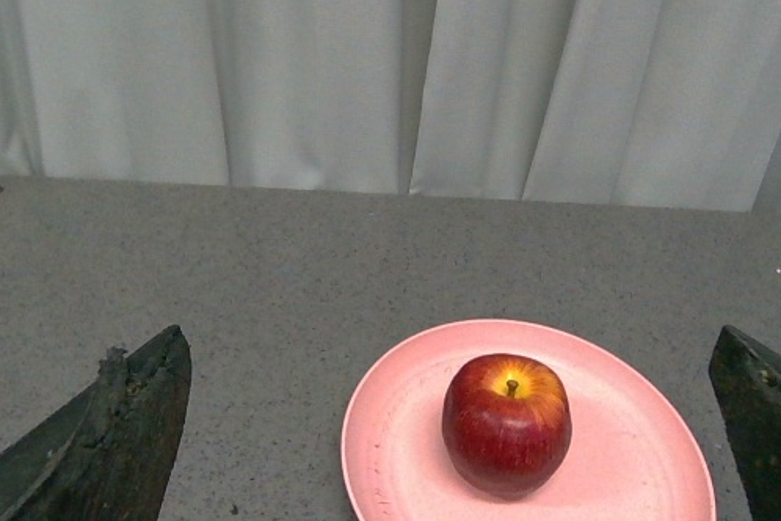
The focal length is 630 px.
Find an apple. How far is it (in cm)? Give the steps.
Location: (507, 419)
Edge pixels: (507, 353), (507, 498)
Size in the image = 498 - 353 = 145 px
Actual size: about 8.3 cm
Distance from the camera = focal length * actual size / size in the image = 630 * 8.3 / 145 = 36.1 cm
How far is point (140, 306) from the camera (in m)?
0.524
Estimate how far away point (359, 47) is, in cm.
60.7
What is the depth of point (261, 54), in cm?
62.2
